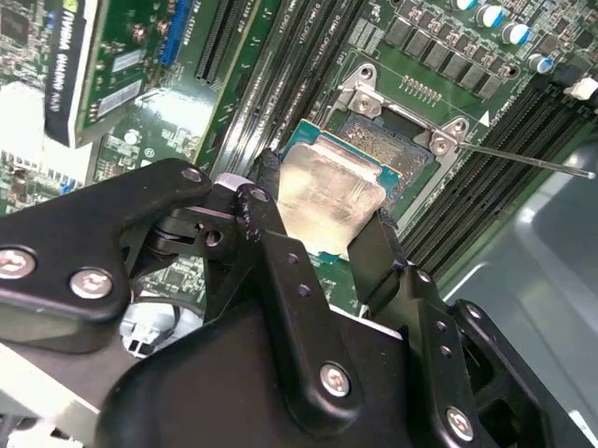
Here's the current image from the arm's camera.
Operator: Is the cpu @ x=327, y=198 farther from the camera than the spot at x=179, y=317, or is it the other way around?
Robot: The farther one is the spot at x=179, y=317.
